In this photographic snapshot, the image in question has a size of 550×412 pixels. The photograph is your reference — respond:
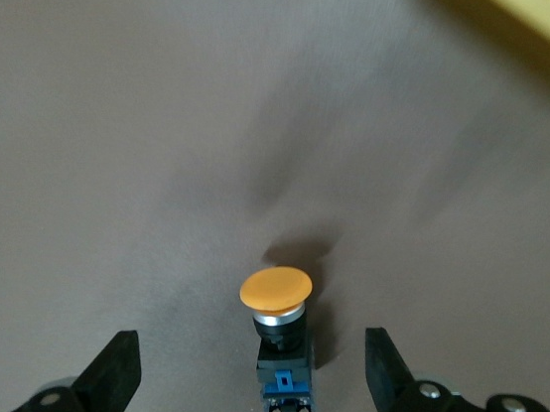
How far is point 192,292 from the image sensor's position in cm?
23.6

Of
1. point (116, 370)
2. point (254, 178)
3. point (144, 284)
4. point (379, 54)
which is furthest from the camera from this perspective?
point (144, 284)

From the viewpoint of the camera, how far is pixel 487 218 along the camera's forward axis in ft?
0.670

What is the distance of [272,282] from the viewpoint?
0.203 meters

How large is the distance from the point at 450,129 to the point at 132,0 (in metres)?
0.180

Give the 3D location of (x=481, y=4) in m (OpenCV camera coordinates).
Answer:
(0.097, -0.095, 0.176)

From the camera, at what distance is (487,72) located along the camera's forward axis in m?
0.186

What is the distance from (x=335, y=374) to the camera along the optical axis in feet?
0.781

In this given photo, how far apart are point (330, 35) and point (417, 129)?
0.066 m

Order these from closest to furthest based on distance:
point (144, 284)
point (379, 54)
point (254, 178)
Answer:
point (379, 54), point (254, 178), point (144, 284)

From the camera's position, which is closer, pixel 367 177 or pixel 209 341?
pixel 367 177

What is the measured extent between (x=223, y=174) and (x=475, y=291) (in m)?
0.156

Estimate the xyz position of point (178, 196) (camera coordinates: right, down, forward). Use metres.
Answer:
(-0.056, -0.006, 0.222)

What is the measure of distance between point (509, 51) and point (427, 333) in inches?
6.18

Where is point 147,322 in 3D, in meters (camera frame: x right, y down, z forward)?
(-0.081, 0.074, 0.245)

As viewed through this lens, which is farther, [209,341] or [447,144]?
[209,341]

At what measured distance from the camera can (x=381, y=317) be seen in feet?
0.739

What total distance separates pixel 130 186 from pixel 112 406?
0.129 meters

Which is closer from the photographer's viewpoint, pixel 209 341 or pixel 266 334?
pixel 266 334

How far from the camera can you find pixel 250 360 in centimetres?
24.3

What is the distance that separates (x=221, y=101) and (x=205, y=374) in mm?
171

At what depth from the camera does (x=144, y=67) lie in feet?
0.679

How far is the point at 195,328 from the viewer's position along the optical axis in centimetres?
24.2
